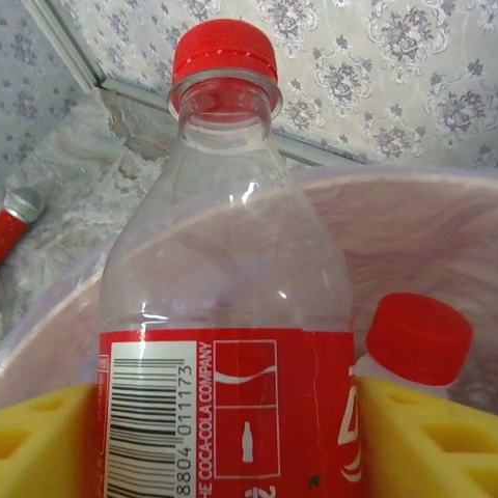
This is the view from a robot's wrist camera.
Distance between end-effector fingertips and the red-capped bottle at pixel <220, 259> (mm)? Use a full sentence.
The red-capped bottle at pixel <220, 259> is located 36 millimeters from the end effector's fingertips.
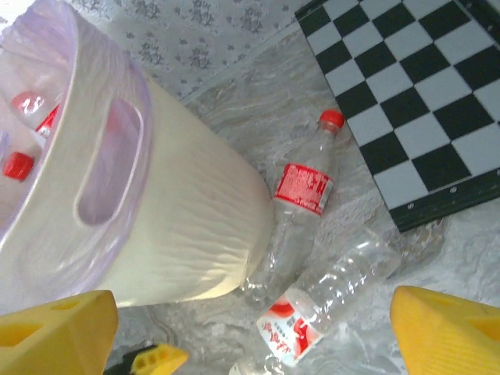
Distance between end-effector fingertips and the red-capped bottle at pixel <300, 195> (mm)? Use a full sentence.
The red-capped bottle at pixel <300, 195> is located 262 millimeters from the end effector's fingertips.
